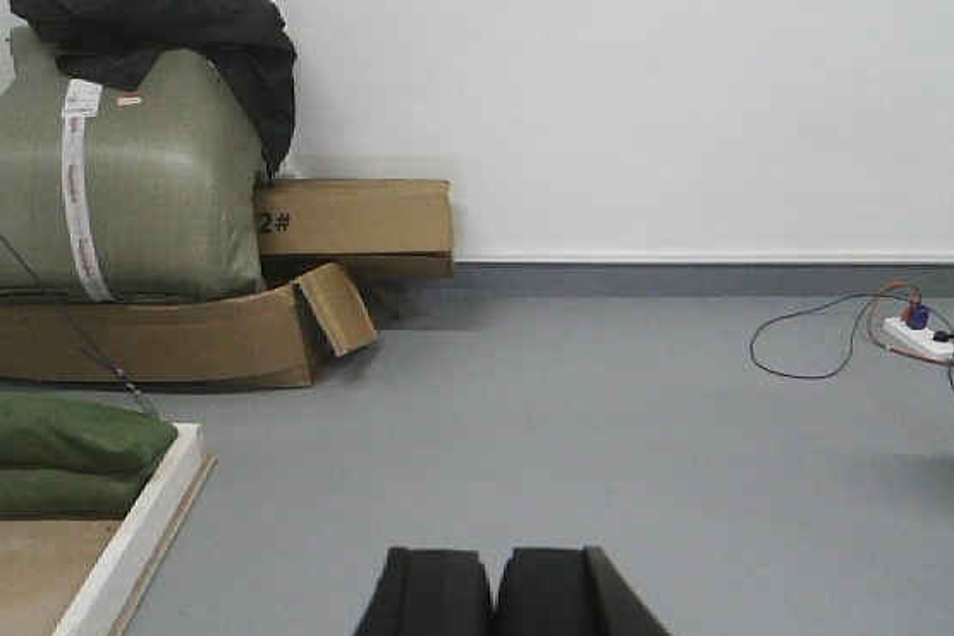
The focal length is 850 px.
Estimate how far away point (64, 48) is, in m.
1.942
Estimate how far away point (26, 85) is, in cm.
192.4
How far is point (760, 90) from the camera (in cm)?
222.0
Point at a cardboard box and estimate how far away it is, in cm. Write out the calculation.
Pixel: (382, 227)
Edges: (353, 273), (354, 180)
Size in pixels = √((354 - 353)² + (273 - 180)²) = 93 px
Real size ≈ 25.1 cm
Distance = focal length × real size / size in pixels = 850 × 25.1 / 93 = 229.4 cm
